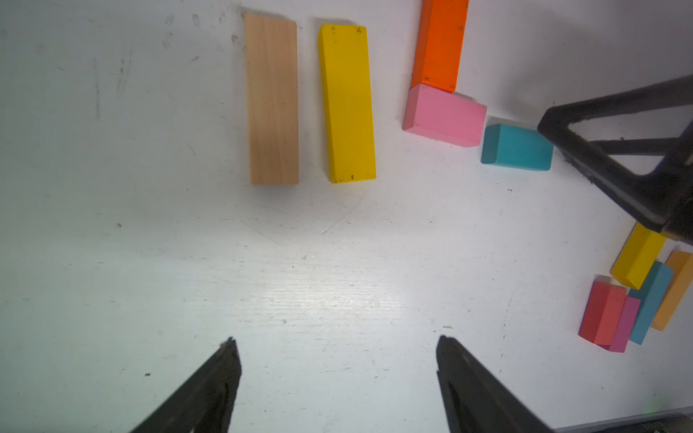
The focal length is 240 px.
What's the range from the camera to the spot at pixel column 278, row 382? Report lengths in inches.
7.0 in
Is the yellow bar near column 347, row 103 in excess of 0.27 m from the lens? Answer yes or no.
no
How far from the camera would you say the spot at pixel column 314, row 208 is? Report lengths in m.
0.169 m
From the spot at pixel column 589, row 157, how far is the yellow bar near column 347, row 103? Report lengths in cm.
14.9 cm
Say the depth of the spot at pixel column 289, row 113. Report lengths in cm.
14.8 cm
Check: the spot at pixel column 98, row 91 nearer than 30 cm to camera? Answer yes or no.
yes
